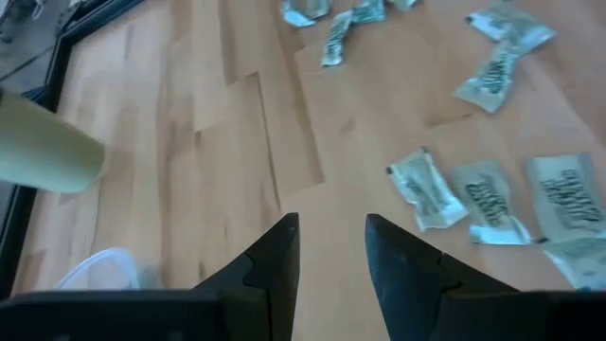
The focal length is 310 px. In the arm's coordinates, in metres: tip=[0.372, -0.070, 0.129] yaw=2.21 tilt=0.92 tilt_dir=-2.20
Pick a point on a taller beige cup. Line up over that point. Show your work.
Taller beige cup: at (51, 156)
Spot straight below the gripper: (386, 282)
Error right in the picture ≈ -0.334 m
Error up in the picture ≈ 0.144 m
Picture right, in the arm's axes = (cos(yaw), sin(yaw)) = (cos(2.21), sin(2.21)) = (-0.597, 0.803)
Picture up, in the arm's axes = (-sin(yaw), cos(yaw)) = (-0.803, -0.597)
Move = error right × picture right + error up × picture up = -0.334 × (-0.597, 0.803) + 0.144 × (-0.803, -0.597) = (0.084, -0.354) m
New position = tip + move = (0.372, -0.070) + (0.084, -0.354) = (0.456, -0.424) m
Length of the move = √(0.084² + (-0.354)²) = 0.364 m
Lined up before moving (within 0.02 m)? 0.364 ≥ 0.02, so no
